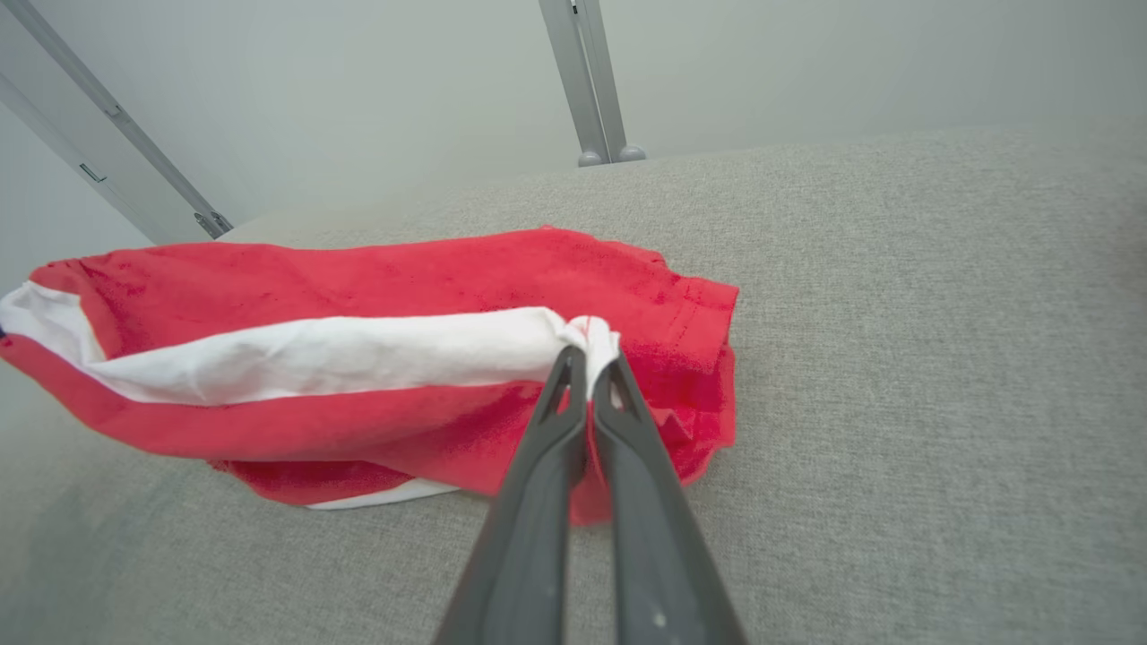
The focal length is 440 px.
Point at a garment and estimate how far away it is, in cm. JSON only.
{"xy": [332, 370], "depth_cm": 13.6}
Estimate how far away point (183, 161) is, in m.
0.976
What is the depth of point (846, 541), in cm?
13.9
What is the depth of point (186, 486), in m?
0.238
